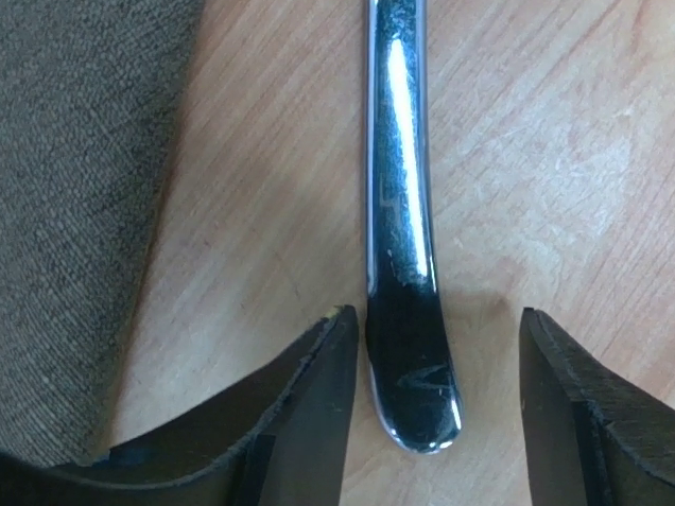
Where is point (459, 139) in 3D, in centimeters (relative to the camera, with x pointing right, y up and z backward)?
(2.7, 2.5, -15.0)

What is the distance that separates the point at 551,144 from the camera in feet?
0.491

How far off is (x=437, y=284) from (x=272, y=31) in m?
0.065

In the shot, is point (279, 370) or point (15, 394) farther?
point (15, 394)

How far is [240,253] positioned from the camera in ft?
0.504

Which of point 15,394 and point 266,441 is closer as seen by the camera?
point 266,441

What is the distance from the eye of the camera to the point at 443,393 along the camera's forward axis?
0.506ft

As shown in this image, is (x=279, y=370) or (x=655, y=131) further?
(x=655, y=131)

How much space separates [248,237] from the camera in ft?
0.502

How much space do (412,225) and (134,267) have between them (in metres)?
0.057

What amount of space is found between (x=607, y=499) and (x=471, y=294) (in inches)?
3.53

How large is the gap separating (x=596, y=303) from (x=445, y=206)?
43 millimetres

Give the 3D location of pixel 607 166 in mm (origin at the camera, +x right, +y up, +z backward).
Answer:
(62, 20, -150)

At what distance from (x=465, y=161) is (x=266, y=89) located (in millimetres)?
45

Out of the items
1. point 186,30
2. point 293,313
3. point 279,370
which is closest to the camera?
point 279,370

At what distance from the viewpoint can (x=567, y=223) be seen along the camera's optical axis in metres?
0.152

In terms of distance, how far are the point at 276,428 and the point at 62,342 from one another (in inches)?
3.15

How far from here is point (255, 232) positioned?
0.502 feet

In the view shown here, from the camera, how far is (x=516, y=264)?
0.504 feet

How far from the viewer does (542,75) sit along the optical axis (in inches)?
5.80

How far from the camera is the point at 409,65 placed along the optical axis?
14.3cm

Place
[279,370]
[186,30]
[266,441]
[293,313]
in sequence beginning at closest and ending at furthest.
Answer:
[266,441] → [279,370] → [186,30] → [293,313]

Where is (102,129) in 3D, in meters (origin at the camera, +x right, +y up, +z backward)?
(-0.045, 0.024, -0.142)
